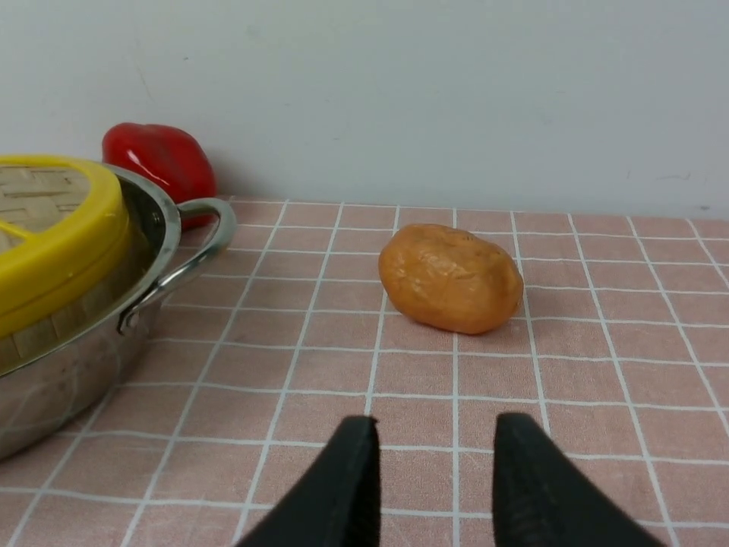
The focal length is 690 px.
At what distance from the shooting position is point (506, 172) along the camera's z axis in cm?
58.3

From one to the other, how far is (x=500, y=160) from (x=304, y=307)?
0.736 ft

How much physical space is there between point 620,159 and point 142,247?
1.248 ft

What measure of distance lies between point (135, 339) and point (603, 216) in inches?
15.15

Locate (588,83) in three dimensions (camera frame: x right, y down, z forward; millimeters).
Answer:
(176, -149, 533)

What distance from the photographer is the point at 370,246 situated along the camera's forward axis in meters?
0.54

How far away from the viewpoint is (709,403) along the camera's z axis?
0.37m

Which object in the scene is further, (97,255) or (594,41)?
(594,41)

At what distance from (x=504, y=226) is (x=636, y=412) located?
0.23 meters

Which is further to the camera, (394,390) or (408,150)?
(408,150)

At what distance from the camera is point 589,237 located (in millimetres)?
538

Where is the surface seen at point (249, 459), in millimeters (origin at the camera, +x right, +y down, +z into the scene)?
(-58, 94, 352)

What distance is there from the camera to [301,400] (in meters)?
0.39

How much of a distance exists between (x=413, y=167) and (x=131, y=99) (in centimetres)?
24.4

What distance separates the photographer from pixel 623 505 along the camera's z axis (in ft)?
1.03

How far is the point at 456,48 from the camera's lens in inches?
21.12

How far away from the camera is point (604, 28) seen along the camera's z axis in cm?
51.1

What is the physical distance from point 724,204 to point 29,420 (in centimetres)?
53.1

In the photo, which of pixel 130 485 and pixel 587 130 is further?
pixel 587 130

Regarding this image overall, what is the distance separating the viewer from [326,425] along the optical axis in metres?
0.37

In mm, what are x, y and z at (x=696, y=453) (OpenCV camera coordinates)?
(168, 91, 338)
